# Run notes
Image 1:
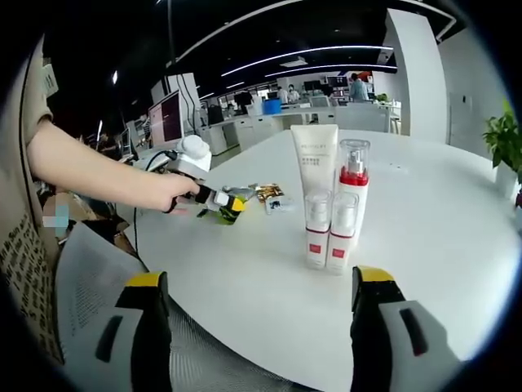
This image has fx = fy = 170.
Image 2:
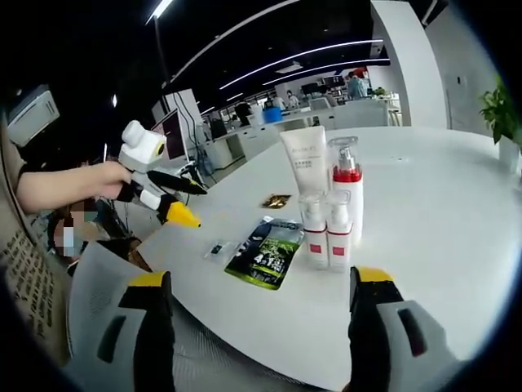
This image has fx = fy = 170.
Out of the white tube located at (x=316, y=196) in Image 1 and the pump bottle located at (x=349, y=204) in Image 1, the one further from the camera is the white tube.
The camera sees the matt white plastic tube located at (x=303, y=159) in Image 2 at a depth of 8 inches.
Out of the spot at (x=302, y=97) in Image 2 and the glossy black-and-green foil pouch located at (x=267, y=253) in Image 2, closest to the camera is the glossy black-and-green foil pouch located at (x=267, y=253) in Image 2.
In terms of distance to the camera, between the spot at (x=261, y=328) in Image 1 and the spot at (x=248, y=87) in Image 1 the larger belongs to the spot at (x=248, y=87) in Image 1.
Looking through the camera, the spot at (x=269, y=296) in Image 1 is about 8 inches away.
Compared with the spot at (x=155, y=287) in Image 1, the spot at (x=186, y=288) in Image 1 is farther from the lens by 6 inches.
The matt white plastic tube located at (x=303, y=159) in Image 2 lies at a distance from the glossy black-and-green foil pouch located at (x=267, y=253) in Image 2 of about 7 inches.
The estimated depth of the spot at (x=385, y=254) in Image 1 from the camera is 8 inches.
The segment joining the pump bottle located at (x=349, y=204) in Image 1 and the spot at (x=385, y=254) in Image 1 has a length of 6 inches.
